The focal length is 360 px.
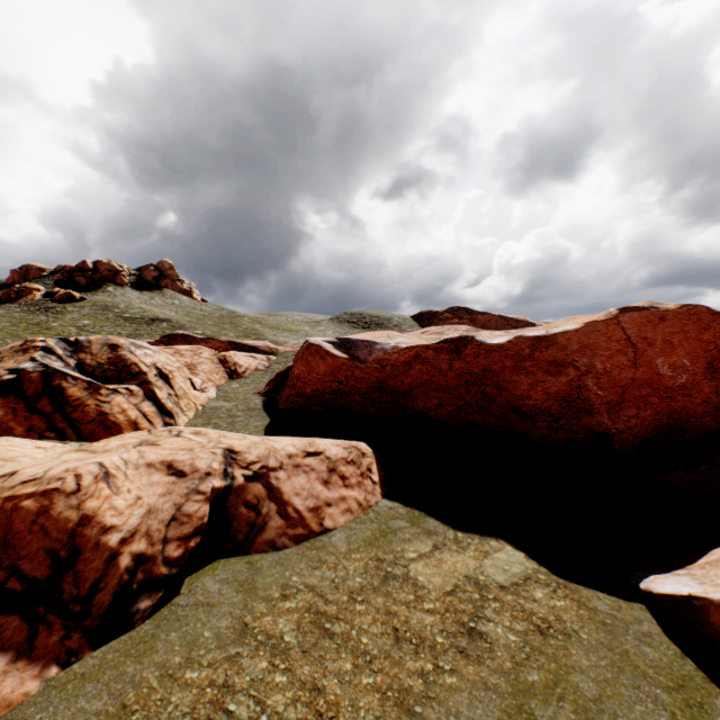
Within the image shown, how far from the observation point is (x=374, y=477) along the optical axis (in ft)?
57.2

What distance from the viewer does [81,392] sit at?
19.3 metres

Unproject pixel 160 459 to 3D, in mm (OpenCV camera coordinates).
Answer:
(-7146, 3563, 12883)

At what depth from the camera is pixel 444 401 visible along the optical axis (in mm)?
24219

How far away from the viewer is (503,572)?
12.8 m

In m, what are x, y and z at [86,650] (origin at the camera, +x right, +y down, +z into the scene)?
(-6.77, 7.19, 8.90)

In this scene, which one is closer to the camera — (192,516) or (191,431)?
(192,516)

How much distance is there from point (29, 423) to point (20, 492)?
31.2 feet

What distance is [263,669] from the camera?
29.8ft

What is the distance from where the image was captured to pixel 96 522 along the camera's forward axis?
1017 centimetres

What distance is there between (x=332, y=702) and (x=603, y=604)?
9.03 m

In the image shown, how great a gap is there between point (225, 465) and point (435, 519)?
29.8 feet

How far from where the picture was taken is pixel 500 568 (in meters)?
12.9

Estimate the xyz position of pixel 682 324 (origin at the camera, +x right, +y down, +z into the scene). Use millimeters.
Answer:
(17864, -1964, 19953)

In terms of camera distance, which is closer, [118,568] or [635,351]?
[118,568]

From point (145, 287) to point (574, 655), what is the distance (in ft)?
260

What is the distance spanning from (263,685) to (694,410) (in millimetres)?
25185

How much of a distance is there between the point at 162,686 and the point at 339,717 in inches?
165

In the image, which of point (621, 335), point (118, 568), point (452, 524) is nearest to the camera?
point (118, 568)

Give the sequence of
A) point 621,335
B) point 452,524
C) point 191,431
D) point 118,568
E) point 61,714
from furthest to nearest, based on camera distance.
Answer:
point 621,335, point 191,431, point 452,524, point 118,568, point 61,714

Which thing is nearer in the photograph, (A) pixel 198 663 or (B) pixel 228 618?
(A) pixel 198 663

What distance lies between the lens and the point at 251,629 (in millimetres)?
10094

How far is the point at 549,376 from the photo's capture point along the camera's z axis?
798 inches
